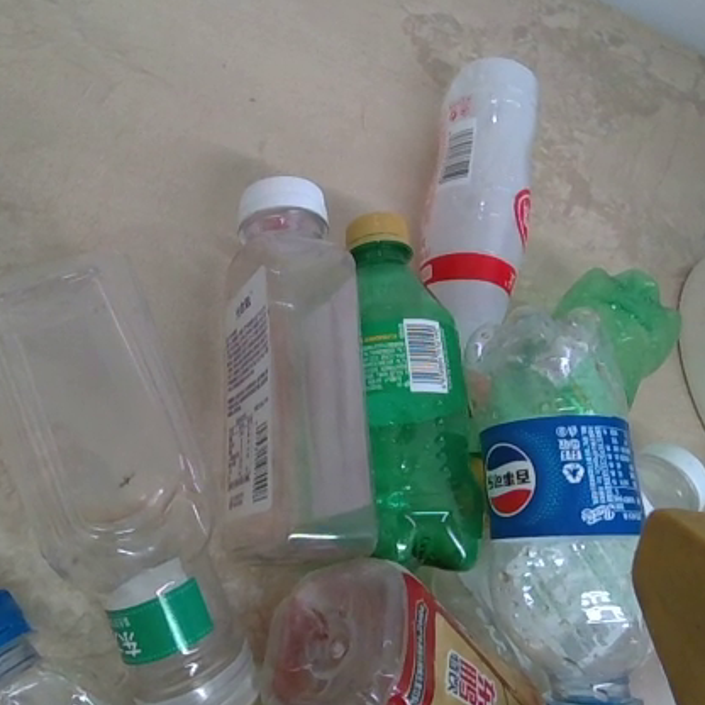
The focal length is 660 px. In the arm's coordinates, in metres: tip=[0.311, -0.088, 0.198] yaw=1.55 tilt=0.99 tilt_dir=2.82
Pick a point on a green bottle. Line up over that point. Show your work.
Green bottle: pixel (427, 494)
Where the gripper would land: (112, 595)
Offset right in the picture ≈ 0.111 m
Offset up in the picture ≈ 0.038 m
Picture right, in the arm's axes = (cos(yaw), sin(yaw)) = (cos(1.55), sin(1.55)) = (0.021, 1.000)
Picture up, in the arm's axes = (-sin(yaw), cos(yaw)) = (-1.000, 0.021)
Move = offset right × picture right + offset up × picture up = 0.111 × (0.021, 1.000) + 0.038 × (-1.000, 0.021) = (-0.036, 0.112) m
New position = tip + move = (0.311, -0.088) + (-0.036, 0.112) = (0.275, 0.024) m
Length of the move = √((-0.036)² + 0.112²) = 0.118 m
Lined up to begin with (within 0.02 m)? 0.118 ≥ 0.02, so no
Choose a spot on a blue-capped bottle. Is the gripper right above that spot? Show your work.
Blue-capped bottle: pixel (551, 388)
Where the gripper would land: (112, 595)
Offset right in the picture ≈ 0.144 m
Offset up in the picture ≈ 0.074 m
Picture right, in the arm's axes = (cos(yaw), sin(yaw)) = (cos(1.55), sin(1.55)) = (0.021, 1.000)
Picture up, in the arm's axes = (-sin(yaw), cos(yaw)) = (-1.000, 0.021)
Move = offset right × picture right + offset up × picture up = 0.144 × (0.021, 1.000) + 0.074 × (-1.000, 0.021) = (-0.071, 0.146) m
New position = tip + move = (0.311, -0.088) + (-0.071, 0.146) = (0.240, 0.058) m
Length of the move = √((-0.071)² + 0.146²) = 0.162 m
Lined up (within 0.02 m)? 0.162 ≥ 0.02, so no
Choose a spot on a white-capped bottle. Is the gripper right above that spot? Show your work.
White-capped bottle: pixel (477, 210)
Where the gripper would land: (112, 595)
Offset right in the picture ≈ 0.157 m
Offset up in the picture ≈ 0.186 m
Picture right, in the arm's axes = (cos(yaw), sin(yaw)) = (cos(1.55), sin(1.55)) = (0.021, 1.000)
Picture up, in the arm's axes = (-sin(yaw), cos(yaw)) = (-1.000, 0.021)
Move = offset right × picture right + offset up × picture up = 0.157 × (0.021, 1.000) + 0.186 × (-1.000, 0.021) = (-0.183, 0.161) m
New position = tip + move = (0.311, -0.088) + (-0.183, 0.161) = (0.128, 0.073) m
Length of the move = √((-0.183)² + 0.161²) = 0.244 m
Lined up (within 0.02 m)? 0.244 ≥ 0.02, so no
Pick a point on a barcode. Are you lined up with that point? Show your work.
Barcode: pixel (427, 366)
Where the gripper would land: (112, 595)
Offset right in the picture ≈ 0.110 m
Offset up in the picture ≈ 0.087 m
Picture right, in the arm's axes = (cos(yaw), sin(yaw)) = (cos(1.55), sin(1.55)) = (0.021, 1.000)
Picture up, in the arm's axes = (-sin(yaw), cos(yaw)) = (-1.000, 0.021)
Move = offset right × picture right + offset up × picture up = 0.110 × (0.021, 1.000) + 0.087 × (-1.000, 0.021) = (-0.085, 0.112) m
New position = tip + move = (0.311, -0.088) + (-0.085, 0.112) = (0.226, 0.024) m
Length of the move = √((-0.085)² + 0.112²) = 0.141 m
Lined up (within 0.02 m)? 0.141 ≥ 0.02, so no
